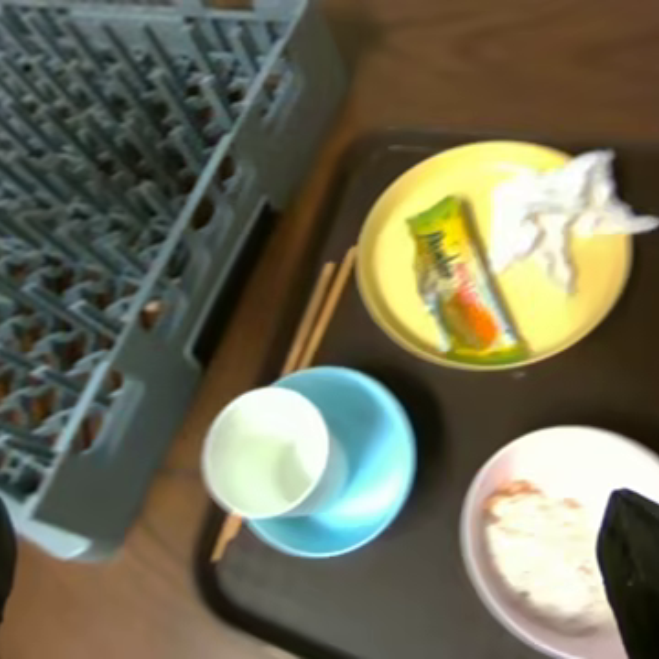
### If only the right half of the picture were kept, would the white napkin at x=562, y=200 be cropped out?
no

### Taking x to grow rightward, would the offset dx = x_centre - x_object for the white napkin at x=562, y=200 be negative or positive?
negative

